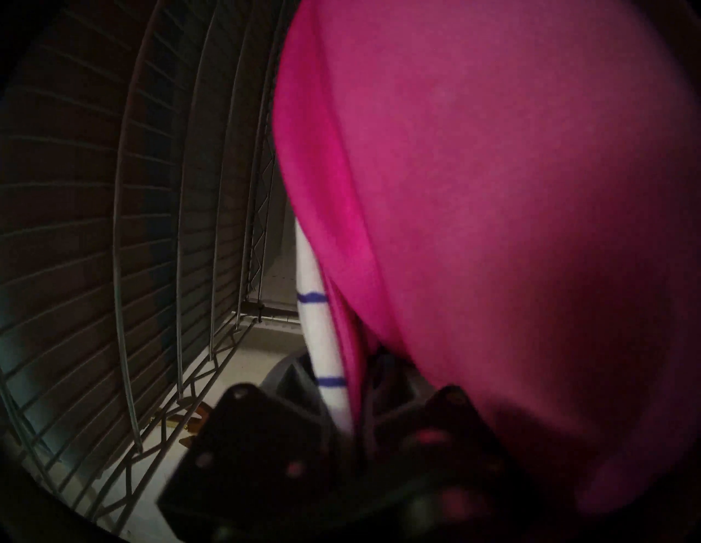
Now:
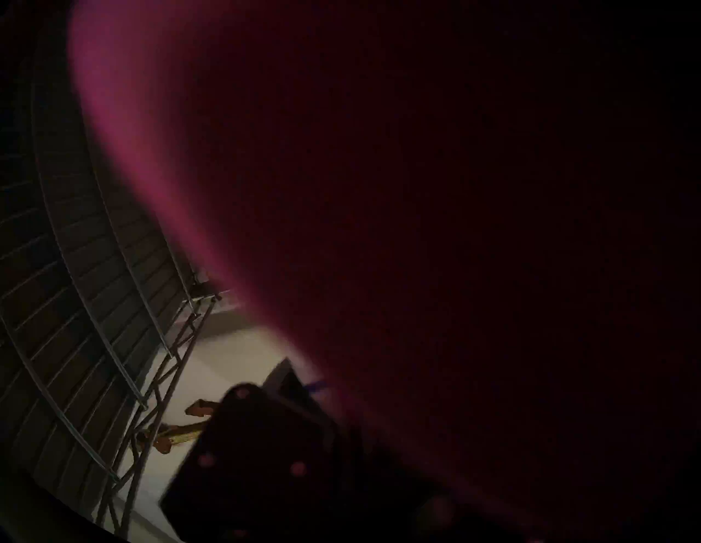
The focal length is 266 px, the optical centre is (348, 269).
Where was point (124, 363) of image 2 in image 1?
[182, 354]
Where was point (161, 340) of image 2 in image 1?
[209, 342]
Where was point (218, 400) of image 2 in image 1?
[210, 403]
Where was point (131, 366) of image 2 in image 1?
[184, 358]
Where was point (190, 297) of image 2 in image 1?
[239, 311]
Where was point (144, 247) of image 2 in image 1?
[227, 262]
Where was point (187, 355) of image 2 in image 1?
[225, 363]
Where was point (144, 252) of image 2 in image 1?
[226, 266]
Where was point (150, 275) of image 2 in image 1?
[223, 286]
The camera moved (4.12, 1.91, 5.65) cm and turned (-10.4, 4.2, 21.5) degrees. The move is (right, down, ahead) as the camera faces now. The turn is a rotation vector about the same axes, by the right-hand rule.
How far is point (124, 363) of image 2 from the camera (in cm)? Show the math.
Match in image 1: (182, 354)
Lens distortion: too large to triangulate
Estimated depth ≈ 19.5 cm
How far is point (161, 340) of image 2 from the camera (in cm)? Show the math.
Match in image 1: (209, 342)
Lens distortion: too large to triangulate
Estimated depth ≈ 26.5 cm
